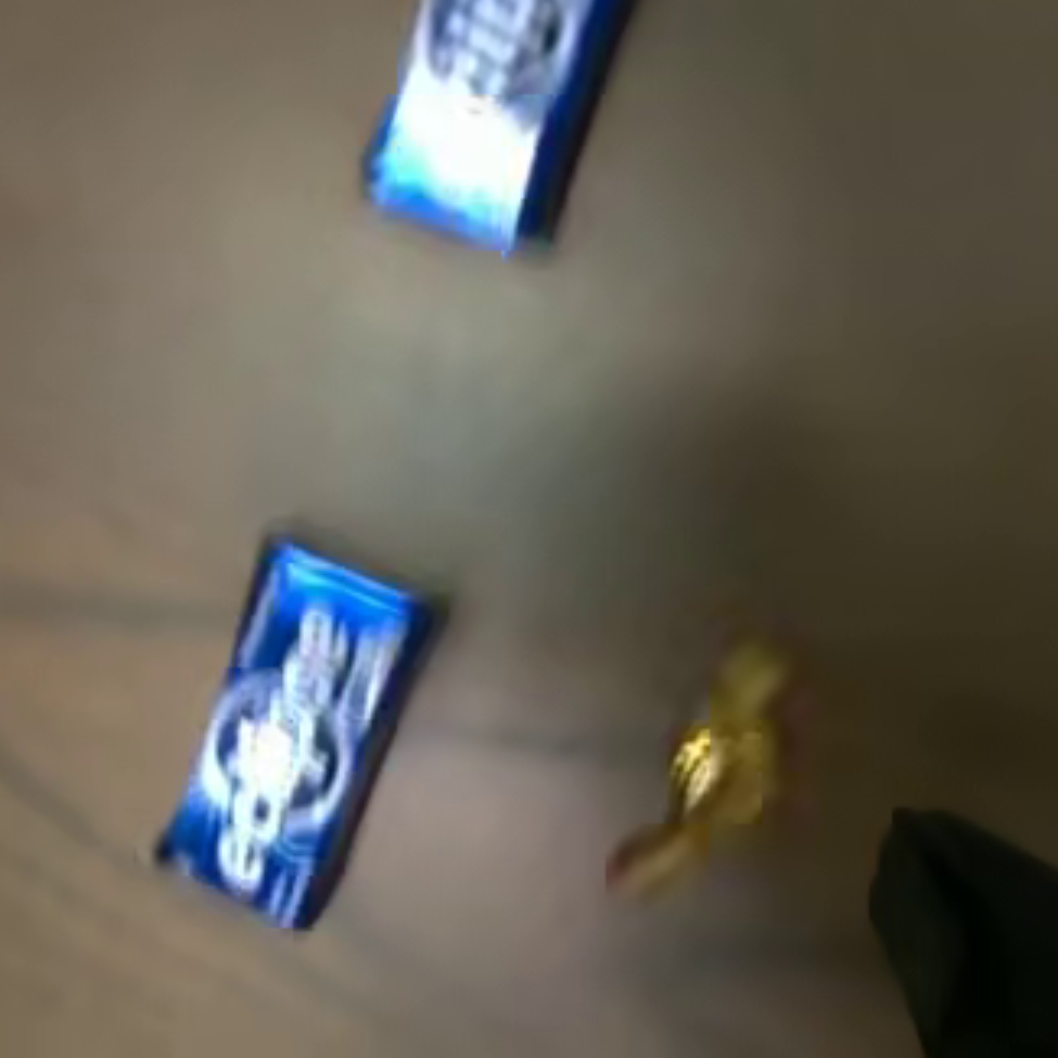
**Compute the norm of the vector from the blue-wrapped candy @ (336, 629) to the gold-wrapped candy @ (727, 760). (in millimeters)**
approx 83 millimeters

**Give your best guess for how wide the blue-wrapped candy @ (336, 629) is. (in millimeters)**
I'd estimate 35 millimeters.

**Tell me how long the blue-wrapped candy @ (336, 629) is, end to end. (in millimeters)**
Around 75 millimeters, longest side.

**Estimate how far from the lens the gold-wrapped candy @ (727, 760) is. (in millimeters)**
Close to 214 millimeters.

